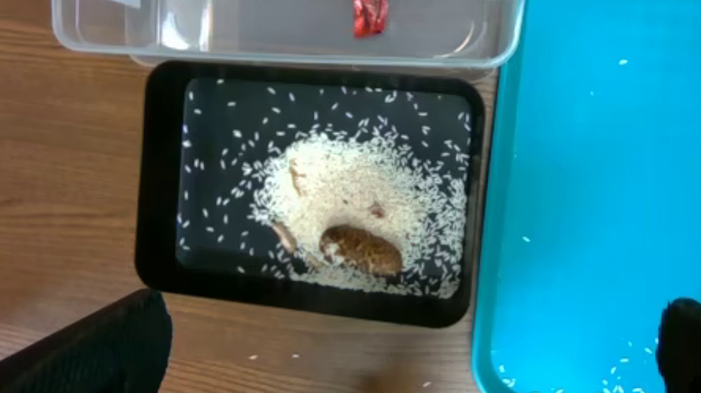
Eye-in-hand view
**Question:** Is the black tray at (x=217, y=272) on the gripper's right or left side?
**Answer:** left

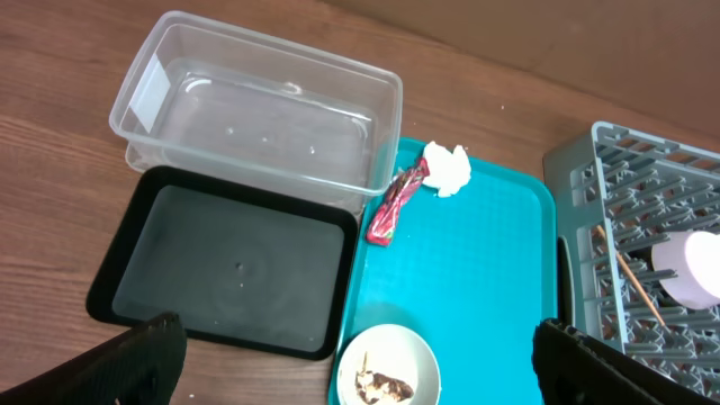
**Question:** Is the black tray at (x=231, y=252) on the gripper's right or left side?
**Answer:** left

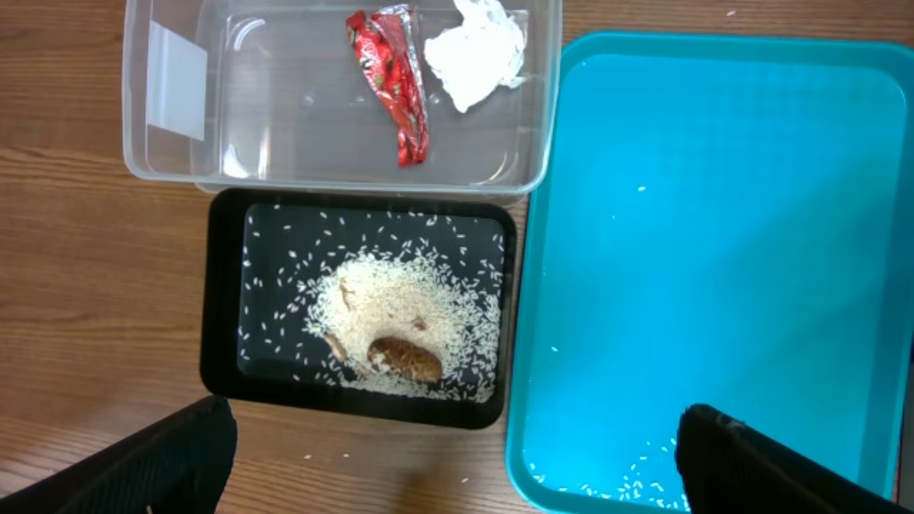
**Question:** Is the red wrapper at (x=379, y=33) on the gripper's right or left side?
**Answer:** left

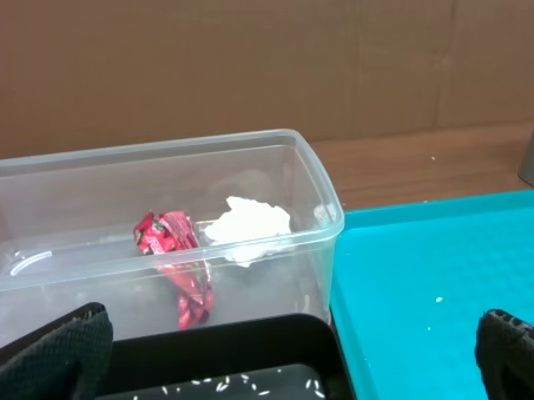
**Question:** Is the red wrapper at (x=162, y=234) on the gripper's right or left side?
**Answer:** left

